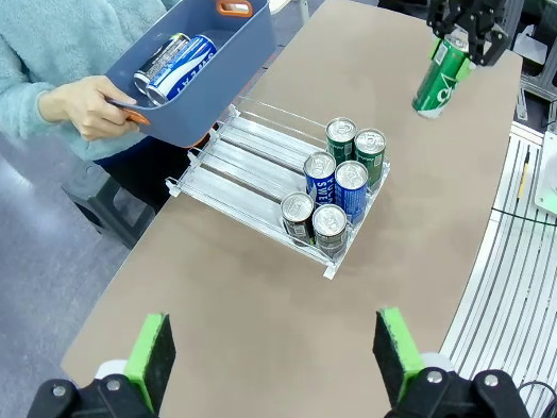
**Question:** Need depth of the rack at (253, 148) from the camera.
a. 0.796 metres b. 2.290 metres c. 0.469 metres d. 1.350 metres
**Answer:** a. 0.796 metres

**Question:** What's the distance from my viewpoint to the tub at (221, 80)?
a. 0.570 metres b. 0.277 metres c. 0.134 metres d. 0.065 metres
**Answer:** a. 0.570 metres

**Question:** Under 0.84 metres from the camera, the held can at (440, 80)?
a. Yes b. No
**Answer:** a. Yes

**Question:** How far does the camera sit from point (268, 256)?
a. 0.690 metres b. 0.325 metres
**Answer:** a. 0.690 metres

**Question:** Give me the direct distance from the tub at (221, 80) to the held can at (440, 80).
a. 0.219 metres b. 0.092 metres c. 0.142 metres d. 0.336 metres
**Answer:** d. 0.336 metres

